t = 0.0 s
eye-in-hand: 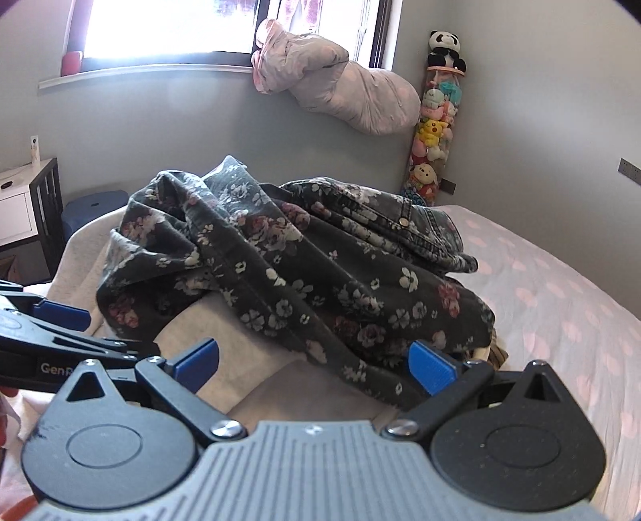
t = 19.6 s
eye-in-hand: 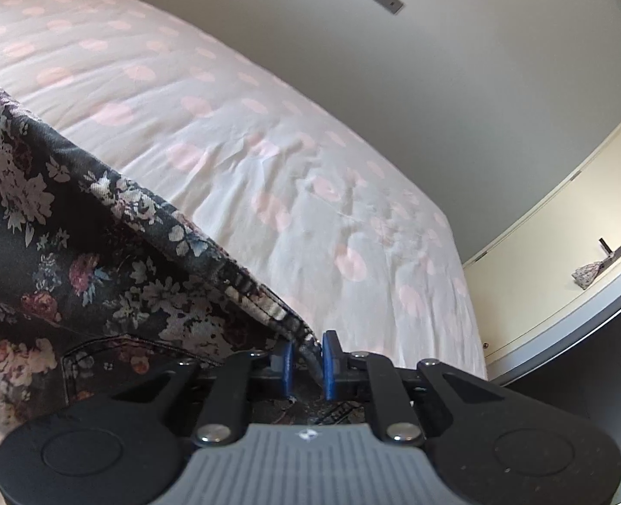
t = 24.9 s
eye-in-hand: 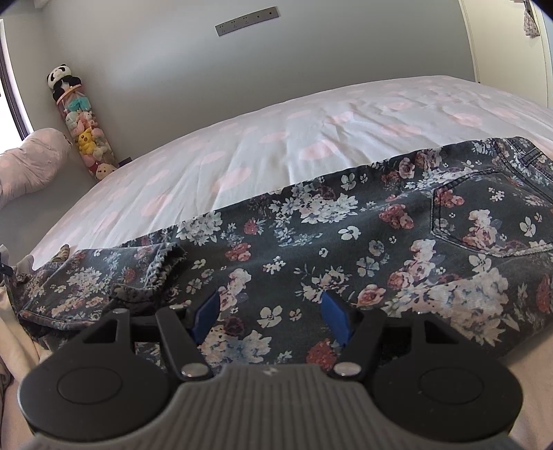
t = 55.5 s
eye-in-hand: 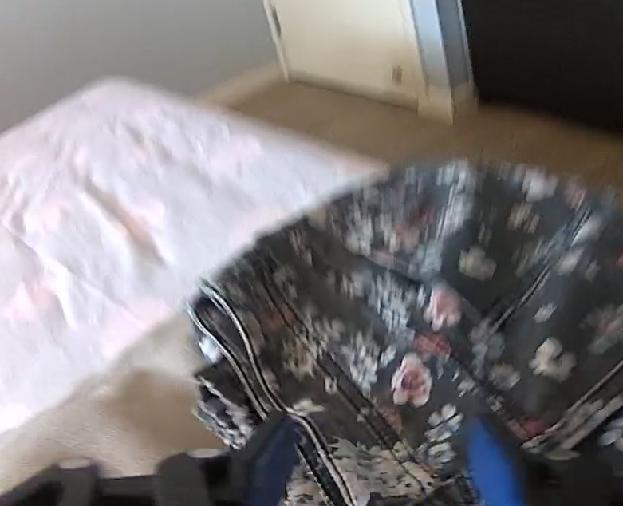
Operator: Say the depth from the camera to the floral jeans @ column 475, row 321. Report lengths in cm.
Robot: 26.5 centimeters
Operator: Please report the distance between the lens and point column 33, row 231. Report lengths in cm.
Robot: 68.7 centimeters
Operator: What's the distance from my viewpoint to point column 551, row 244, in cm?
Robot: 29.2 centimeters
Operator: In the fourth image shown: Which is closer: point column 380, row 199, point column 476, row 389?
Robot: Point column 476, row 389
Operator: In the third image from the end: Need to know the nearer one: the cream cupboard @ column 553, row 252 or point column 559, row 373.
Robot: Point column 559, row 373
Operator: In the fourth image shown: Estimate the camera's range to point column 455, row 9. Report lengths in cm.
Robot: 144.2 centimeters
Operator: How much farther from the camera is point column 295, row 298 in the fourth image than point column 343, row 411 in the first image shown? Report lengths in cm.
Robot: 8.0 centimeters
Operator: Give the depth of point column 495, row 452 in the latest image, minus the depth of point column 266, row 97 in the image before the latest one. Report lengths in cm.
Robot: -141.6 centimeters
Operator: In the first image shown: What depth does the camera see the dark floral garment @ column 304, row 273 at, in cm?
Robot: 20.0 centimeters
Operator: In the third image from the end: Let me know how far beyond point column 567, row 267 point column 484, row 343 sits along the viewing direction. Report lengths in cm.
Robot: 26.3 centimeters
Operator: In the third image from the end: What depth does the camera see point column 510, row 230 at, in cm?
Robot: 179.2 centimeters
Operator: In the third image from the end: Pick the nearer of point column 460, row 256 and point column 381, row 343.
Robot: Point column 381, row 343
